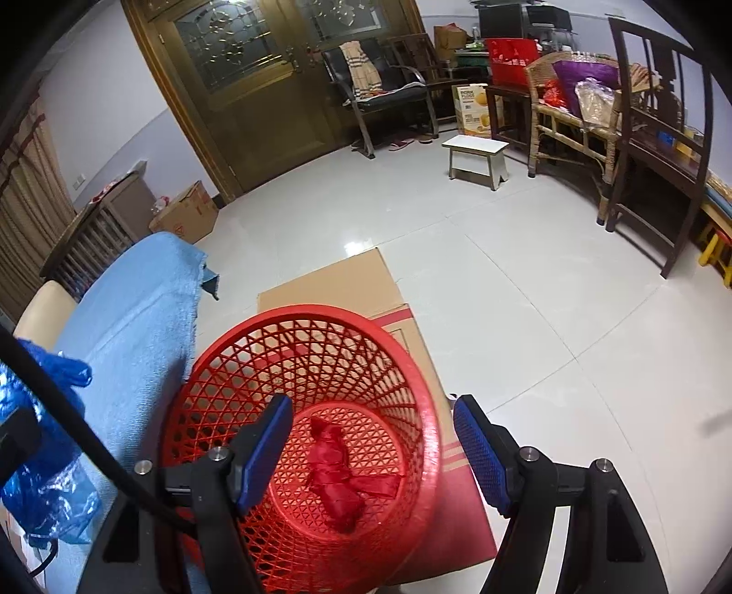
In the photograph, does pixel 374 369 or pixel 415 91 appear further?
pixel 415 91

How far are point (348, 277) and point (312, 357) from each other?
19.8 cm

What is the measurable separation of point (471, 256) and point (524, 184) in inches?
25.67

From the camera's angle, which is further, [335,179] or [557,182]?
[335,179]

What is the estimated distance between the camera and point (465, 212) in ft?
3.78

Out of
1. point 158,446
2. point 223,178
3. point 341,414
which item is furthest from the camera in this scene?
point 223,178

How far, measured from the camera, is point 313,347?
260 millimetres

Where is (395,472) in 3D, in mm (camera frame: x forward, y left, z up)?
(254, -25, -152)

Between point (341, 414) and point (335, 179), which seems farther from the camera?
point (335, 179)

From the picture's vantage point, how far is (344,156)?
79.49 inches

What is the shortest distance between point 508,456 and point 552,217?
4.248ft

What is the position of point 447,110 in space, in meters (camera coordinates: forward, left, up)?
(1.875, -0.666, 1.839)

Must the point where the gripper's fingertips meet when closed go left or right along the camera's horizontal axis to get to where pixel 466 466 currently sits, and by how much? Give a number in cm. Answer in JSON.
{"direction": "right", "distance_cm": 9.2}

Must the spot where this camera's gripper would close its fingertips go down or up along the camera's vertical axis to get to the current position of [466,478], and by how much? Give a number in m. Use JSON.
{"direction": "down", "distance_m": 0.113}

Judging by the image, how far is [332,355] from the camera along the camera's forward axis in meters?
0.26

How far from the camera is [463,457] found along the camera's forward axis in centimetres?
24.3

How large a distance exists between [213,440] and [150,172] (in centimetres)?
266.6

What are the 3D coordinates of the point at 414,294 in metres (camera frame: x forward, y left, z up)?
(0.967, -0.153, 0.096)

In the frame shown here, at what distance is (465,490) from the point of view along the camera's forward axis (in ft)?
0.72

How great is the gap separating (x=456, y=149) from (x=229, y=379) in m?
1.43

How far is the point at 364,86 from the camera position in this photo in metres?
1.63

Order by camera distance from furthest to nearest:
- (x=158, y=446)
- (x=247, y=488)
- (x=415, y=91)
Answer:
(x=415, y=91), (x=158, y=446), (x=247, y=488)

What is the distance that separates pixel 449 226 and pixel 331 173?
117.0cm

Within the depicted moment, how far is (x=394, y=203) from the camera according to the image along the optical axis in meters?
1.35

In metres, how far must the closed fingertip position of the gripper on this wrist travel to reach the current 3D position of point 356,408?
0.19

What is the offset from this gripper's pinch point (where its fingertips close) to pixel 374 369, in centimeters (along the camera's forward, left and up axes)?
(10.7, -0.2, -0.4)

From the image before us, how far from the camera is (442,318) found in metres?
0.88
